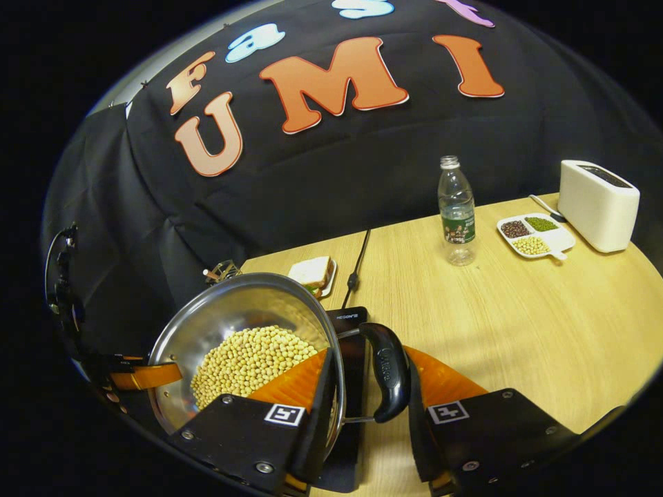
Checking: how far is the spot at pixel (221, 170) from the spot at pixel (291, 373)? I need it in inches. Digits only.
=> 29.9
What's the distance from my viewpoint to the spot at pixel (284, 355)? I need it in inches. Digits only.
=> 8.0
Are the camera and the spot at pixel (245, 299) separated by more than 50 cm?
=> No
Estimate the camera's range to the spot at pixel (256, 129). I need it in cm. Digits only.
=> 54.8
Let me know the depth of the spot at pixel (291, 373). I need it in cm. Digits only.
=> 10.6
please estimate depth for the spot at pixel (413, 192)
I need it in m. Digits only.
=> 0.606
